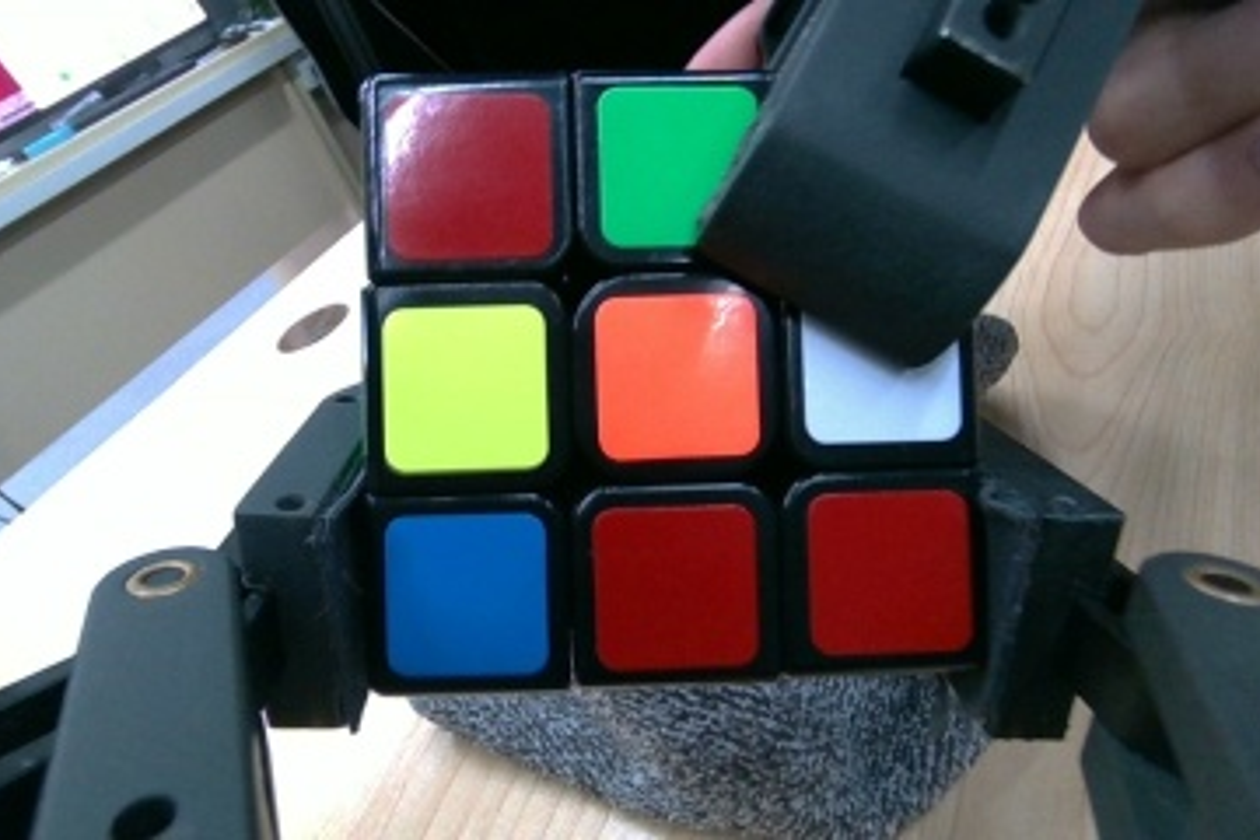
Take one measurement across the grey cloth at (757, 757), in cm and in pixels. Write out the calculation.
True size: about 9.8 cm
Endpoints: (516, 757), (971, 757)
Apparent size = 971 - 516 = 455 px
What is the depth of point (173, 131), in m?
1.55
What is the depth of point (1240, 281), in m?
0.22
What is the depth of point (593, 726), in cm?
17.4
